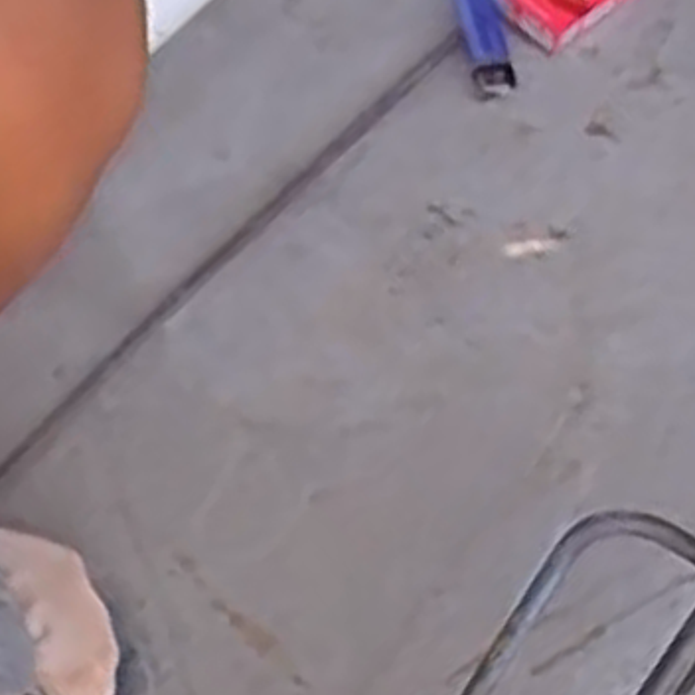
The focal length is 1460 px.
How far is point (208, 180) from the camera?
0.88m

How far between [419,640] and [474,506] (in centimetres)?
7.3

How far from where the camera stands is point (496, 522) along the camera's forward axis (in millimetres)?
689

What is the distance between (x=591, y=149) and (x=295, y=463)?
0.923 ft

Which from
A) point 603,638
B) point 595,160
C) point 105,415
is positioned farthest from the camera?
point 595,160

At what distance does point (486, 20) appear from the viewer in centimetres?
91.4

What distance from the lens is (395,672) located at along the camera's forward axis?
65.2 centimetres

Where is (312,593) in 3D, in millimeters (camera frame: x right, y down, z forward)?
(-16, 114, 672)

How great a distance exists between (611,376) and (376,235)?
0.17 metres

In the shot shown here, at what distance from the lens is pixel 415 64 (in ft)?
2.98

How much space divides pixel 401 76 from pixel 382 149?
0.07m

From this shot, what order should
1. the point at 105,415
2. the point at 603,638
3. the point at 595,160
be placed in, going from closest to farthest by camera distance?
the point at 603,638 < the point at 105,415 < the point at 595,160

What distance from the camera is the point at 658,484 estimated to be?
688mm

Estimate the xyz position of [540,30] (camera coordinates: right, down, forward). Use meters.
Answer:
(0.120, -0.197, 0.914)

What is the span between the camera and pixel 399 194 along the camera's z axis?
0.84 m

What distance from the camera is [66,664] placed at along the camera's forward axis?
638mm

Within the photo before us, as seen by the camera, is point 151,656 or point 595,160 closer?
point 151,656

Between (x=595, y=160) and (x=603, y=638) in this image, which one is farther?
(x=595, y=160)

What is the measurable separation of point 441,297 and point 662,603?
216mm

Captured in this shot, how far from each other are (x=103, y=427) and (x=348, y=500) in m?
0.14

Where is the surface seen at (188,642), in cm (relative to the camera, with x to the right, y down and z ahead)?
(-7.4, 13.8, 67.8)

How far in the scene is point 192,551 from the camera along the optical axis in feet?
2.31
